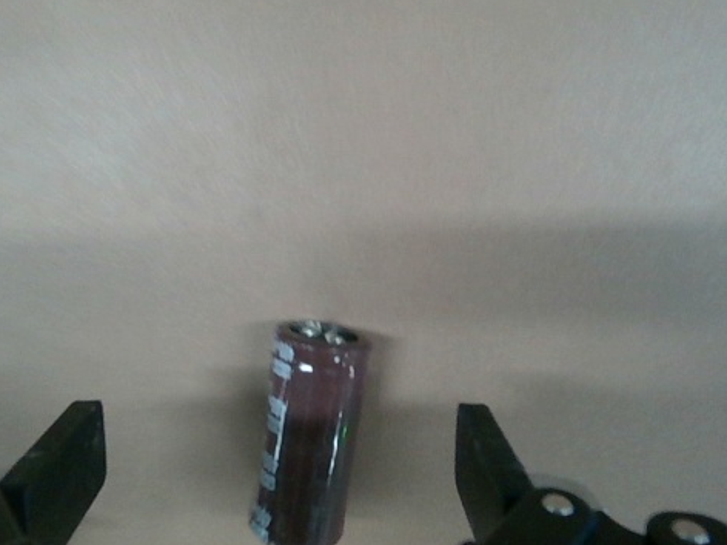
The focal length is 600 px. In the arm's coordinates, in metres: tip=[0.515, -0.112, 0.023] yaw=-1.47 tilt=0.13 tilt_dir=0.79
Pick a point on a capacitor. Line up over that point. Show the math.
Capacitor: at (313, 439)
Where the gripper would land: (283, 426)
Gap right in the image ≈ 0.008 m
Gap up in the image ≈ -0.004 m
Image right, in the arm's axes = (cos(yaw), sin(yaw)) = (cos(-1.47), sin(-1.47)) = (0.101, -0.995)
Image up, in the arm's axes = (-sin(yaw), cos(yaw)) = (0.995, 0.101)
Move = gap right × image right + gap up × image up = 0.008 × (0.101, -0.995) + (-0.004) × (0.995, 0.101) = (-0.003, -0.008) m
Target = tip + move = (0.515, -0.112) + (-0.003, -0.008) = (0.512, -0.120) m
Length of the move = √((-0.003)² + (-0.008)²) = 0.009 m
Lined up already (within 0.02 m)? 0.009 < 0.02, so yes
